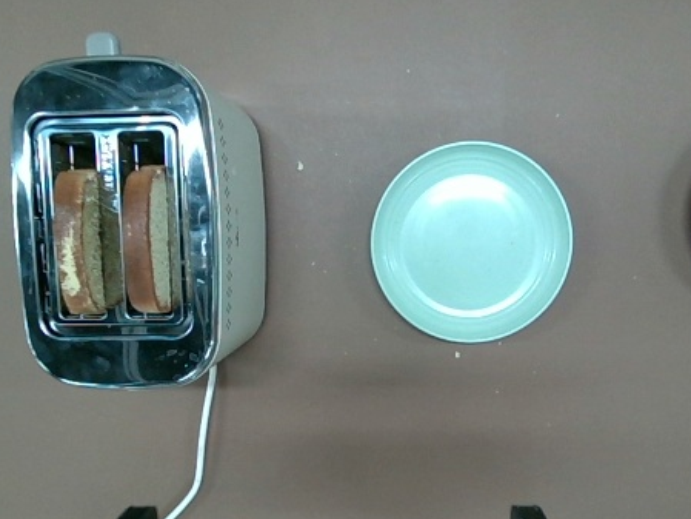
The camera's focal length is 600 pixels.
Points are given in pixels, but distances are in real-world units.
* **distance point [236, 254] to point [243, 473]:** 27.7 cm
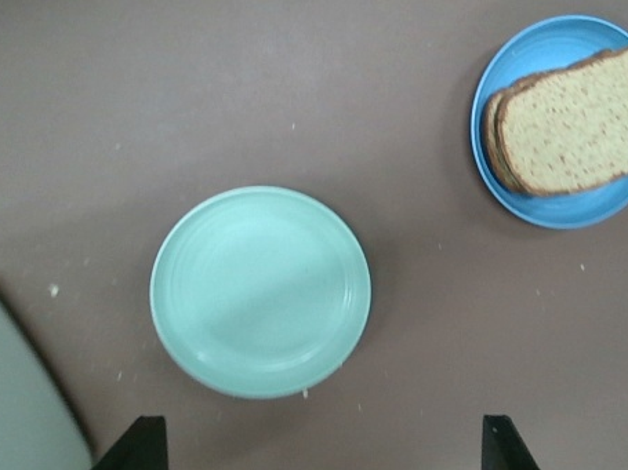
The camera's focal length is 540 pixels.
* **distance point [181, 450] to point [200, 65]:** 36.9 cm
